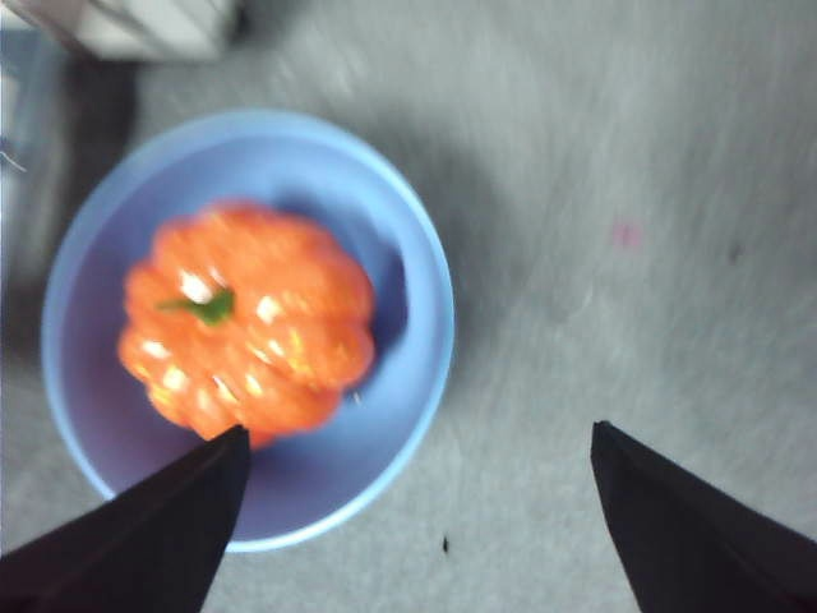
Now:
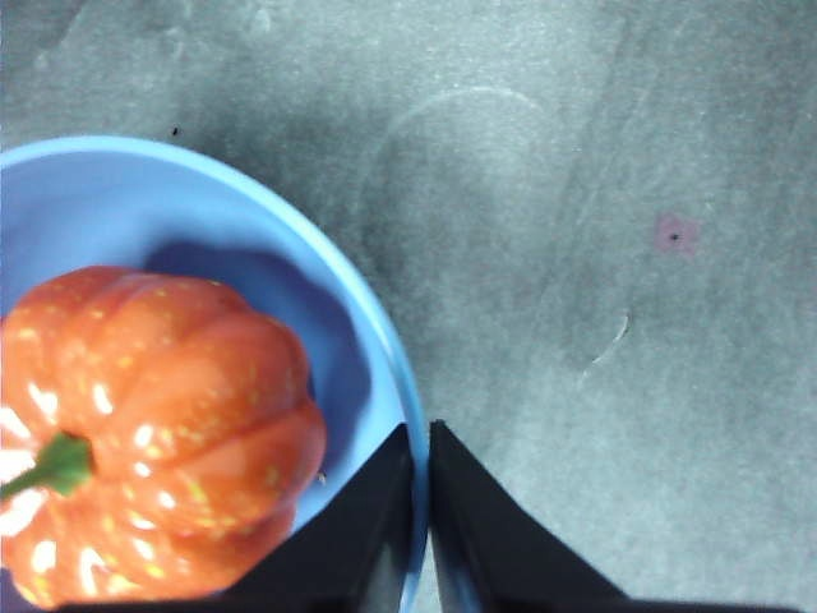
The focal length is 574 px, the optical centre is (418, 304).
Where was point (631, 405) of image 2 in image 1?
[594, 351]
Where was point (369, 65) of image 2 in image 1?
[414, 109]
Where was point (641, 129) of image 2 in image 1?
[603, 159]
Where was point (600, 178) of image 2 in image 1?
[574, 191]
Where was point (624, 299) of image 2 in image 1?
[590, 275]
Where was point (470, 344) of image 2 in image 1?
[478, 306]
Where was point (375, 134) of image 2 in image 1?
[416, 156]
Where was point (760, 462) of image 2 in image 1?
[686, 394]
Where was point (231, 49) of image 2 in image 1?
[315, 94]
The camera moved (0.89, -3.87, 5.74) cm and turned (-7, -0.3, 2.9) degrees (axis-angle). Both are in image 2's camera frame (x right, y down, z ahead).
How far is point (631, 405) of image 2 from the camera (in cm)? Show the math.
Same point in image 1: (594, 351)
Lens distortion: small
With the camera's turn undone = (594, 351) rotated by (7, 0.3, -2.9) degrees = (597, 272)
Disparity in y = 272 - 405 = -133 px
Pixels from centre = 272 - 304 = -32 px
Depth = (focal length * move down - pixels from centre * move ahead) / disparity = (574 * (-3.87) - (-32) * 5.74) / (-133) = (-2221.38 - (-183.68)) / (-133) = -2037.7 / (-133) = 15.3 cm
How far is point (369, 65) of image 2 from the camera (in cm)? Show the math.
Same point in image 1: (414, 109)
Lens distortion: small
With the camera's turn undone = (414, 109) rotated by (7, 0.3, -2.9) degrees = (405, 27)
Disparity in y = 27 - 65 = -38 px
Pixels from centre = 27 - 304 = -277 px
Depth = (focal length * move down - pixels from centre * move ahead) / disparity = (574 * (-3.87) - (-277) * 5.74) / (-38) = (-2221.38 - (-1589.98)) / (-38) = -631.4 / (-38) = 16.6 cm
